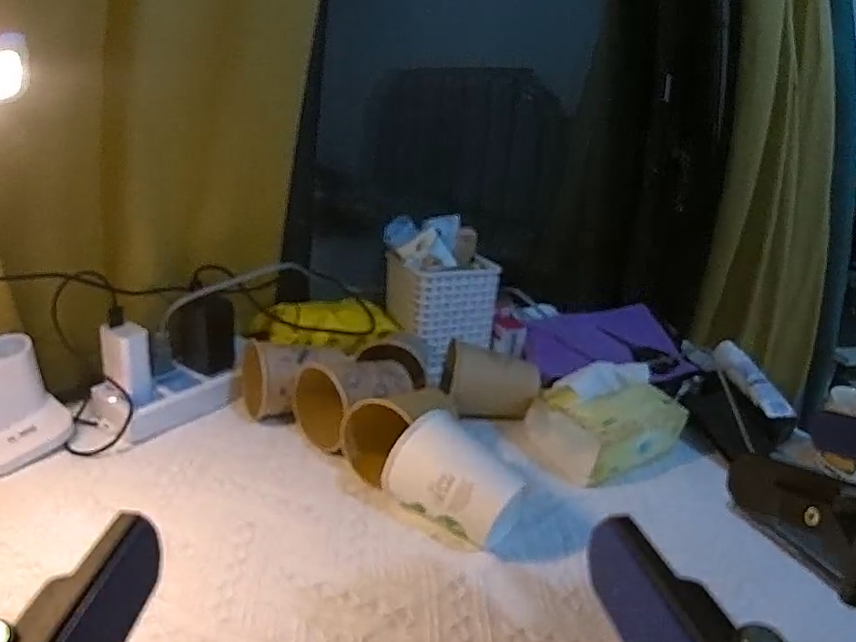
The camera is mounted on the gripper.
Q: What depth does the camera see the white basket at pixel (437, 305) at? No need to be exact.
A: I'd estimate 57 centimeters.
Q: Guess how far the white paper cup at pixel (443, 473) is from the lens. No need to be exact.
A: Close to 36 centimeters.
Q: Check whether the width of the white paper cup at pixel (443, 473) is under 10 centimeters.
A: yes
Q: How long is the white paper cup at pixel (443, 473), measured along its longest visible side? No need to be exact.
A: Around 9 centimeters, longest side.
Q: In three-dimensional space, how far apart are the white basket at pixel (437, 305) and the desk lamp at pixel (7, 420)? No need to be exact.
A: It comes to 43 centimeters.
